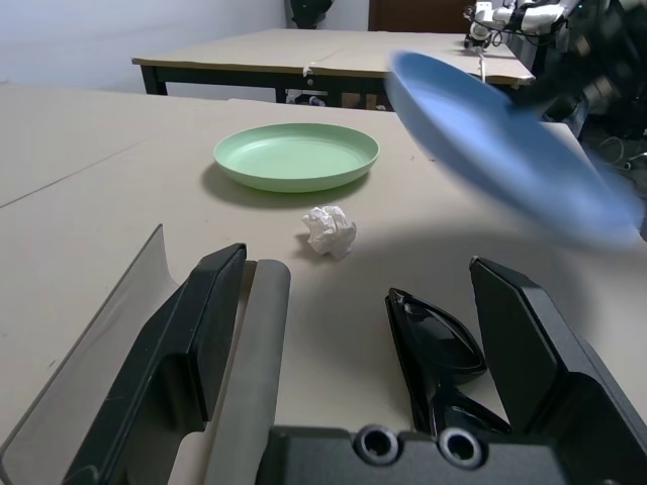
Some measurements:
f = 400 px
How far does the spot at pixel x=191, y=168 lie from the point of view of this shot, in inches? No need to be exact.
19 inches
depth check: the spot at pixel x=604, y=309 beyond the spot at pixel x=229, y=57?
no
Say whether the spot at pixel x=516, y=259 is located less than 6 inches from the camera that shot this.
no
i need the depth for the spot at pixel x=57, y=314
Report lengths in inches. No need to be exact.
11 inches
